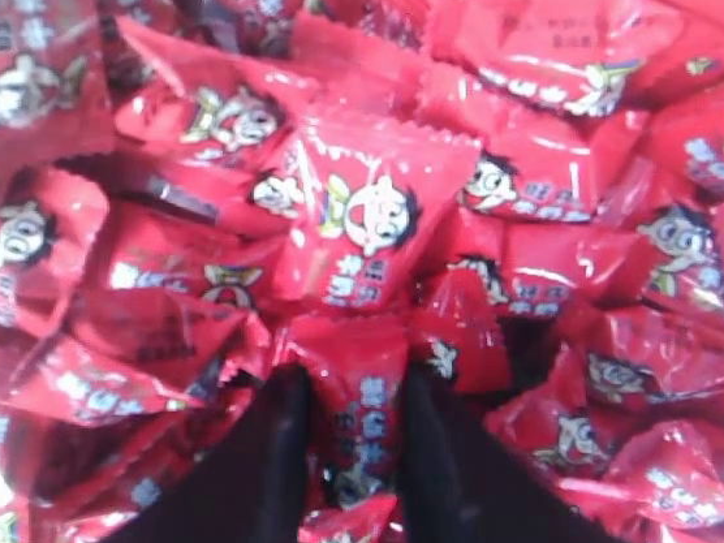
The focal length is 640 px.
Is the gap between the camera and point (533, 349) smaller than 0.06 m? Answer yes or no.
no

What's the distance from my viewpoint to point (563, 155)?
~0.11 m

Checking: how far is point (533, 349) from point (296, 357)?
~0.05 m

Compute the depth of point (125, 311) in camera coordinates.
~0.11 m

What distance separates point (107, 108) from the camera?
~0.10 m

Estimate the distance from the camera to point (624, 320).
~0.12 m

Give the depth of point (296, 357) relative to the camera.
~0.11 m

